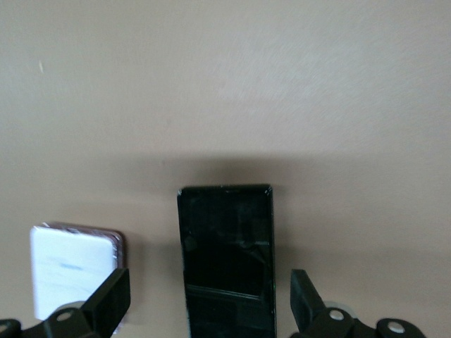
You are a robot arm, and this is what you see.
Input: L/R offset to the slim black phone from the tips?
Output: right: 0.009 meters
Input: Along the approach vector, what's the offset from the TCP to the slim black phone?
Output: 0.028 meters
